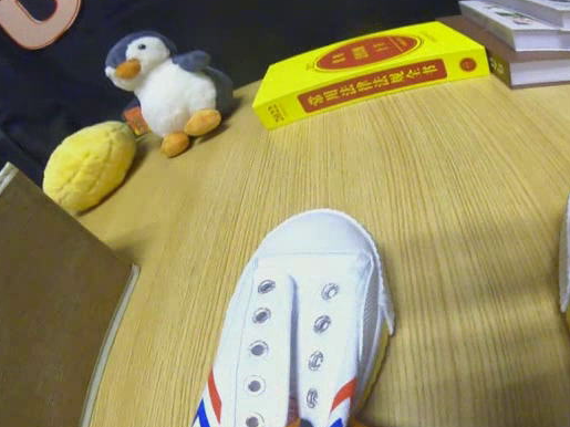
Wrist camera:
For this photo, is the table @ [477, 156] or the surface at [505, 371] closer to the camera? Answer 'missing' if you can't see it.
I'd say the surface at [505, 371].
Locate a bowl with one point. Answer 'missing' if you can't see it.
missing
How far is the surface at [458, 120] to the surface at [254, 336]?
Looks like 26.5 cm.
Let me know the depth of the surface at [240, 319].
It's 16.2 cm away.
